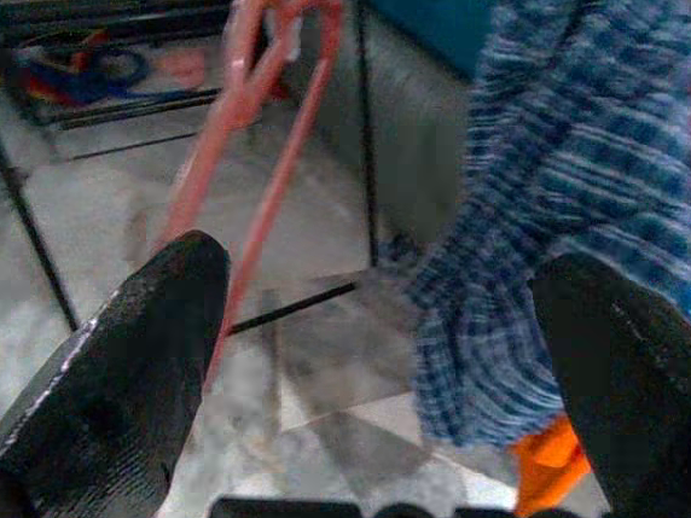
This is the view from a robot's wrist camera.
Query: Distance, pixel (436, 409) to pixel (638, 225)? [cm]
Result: approx 22.0 cm
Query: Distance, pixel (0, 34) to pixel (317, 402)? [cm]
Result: approx 71.1 cm
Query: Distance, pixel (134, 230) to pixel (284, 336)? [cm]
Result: approx 42.0 cm
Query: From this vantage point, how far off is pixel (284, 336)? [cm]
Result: I'd say 95.3 cm.
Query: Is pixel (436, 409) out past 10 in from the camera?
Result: yes
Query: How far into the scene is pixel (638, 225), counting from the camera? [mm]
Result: The camera is 264 mm from pixel (638, 225).
